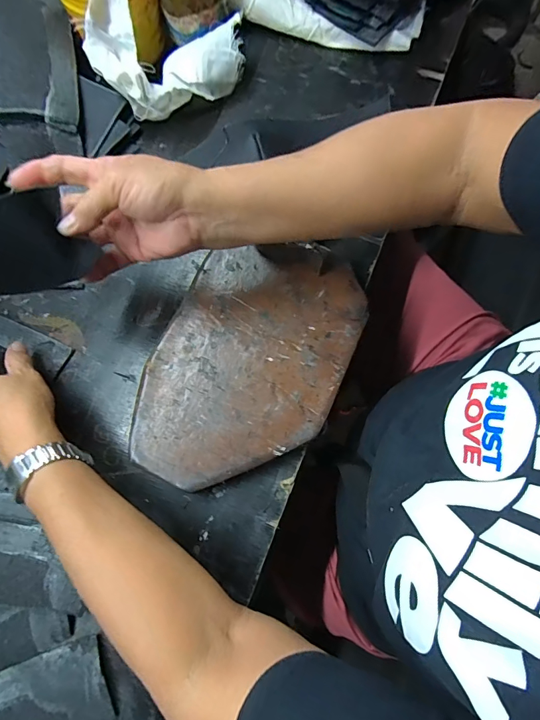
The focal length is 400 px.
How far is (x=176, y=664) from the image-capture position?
0.22 meters

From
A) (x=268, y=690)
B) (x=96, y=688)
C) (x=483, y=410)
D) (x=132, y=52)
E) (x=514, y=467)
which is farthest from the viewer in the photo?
(x=132, y=52)

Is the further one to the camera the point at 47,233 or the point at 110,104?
the point at 110,104

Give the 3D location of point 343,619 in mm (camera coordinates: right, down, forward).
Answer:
(86, 304, 424)

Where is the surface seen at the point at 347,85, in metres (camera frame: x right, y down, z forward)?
(0.092, -0.308, 0.506)

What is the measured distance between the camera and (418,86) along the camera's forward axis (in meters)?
0.50

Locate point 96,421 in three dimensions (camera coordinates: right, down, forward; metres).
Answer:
(-0.170, 0.066, 0.393)

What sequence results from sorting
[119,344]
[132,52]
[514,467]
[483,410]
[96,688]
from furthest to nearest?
[132,52], [119,344], [96,688], [483,410], [514,467]

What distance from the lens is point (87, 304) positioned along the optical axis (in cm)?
43.2

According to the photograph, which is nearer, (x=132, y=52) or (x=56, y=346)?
(x=56, y=346)

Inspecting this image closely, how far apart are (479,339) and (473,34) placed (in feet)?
4.05

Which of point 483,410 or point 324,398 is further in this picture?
point 324,398

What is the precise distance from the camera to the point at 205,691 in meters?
0.21

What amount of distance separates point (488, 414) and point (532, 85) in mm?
1631

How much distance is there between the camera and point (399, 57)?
506 mm

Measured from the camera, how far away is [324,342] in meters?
0.39

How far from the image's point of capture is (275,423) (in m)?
0.36

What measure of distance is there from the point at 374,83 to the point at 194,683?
605 millimetres

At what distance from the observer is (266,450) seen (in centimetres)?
35.4

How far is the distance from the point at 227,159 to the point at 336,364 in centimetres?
23.8

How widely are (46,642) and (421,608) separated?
1.061 feet

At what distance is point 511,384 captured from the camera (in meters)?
0.24

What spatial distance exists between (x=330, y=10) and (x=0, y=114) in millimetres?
368
